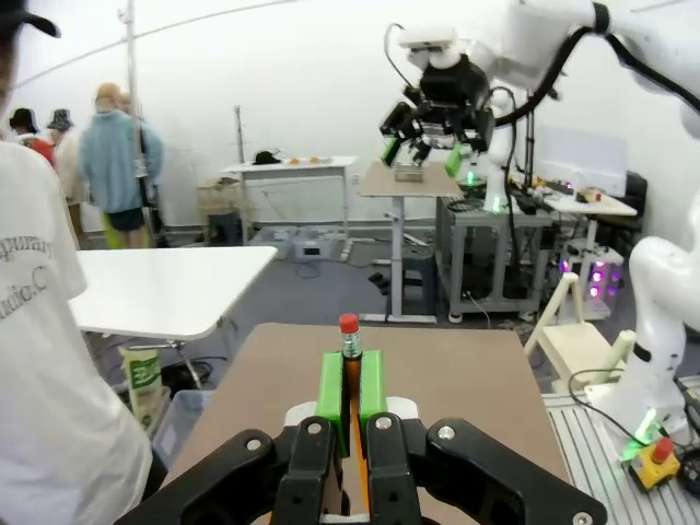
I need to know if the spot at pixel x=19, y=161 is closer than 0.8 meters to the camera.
Yes.
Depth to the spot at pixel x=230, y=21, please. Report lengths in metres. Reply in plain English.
The image puts the spot at pixel x=230, y=21 at a depth of 3.49 meters.
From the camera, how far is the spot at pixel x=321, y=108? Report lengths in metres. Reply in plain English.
From the viewpoint of this photo, the spot at pixel x=321, y=108 is 3.79 meters away.
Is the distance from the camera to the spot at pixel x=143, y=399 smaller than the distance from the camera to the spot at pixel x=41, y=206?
No.
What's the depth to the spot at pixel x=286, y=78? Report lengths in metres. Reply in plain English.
Along the camera's viewing axis, the spot at pixel x=286, y=78 is 3.69 meters out.
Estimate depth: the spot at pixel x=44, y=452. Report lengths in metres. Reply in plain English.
In camera coordinates, the spot at pixel x=44, y=452 has a depth of 0.39 meters.
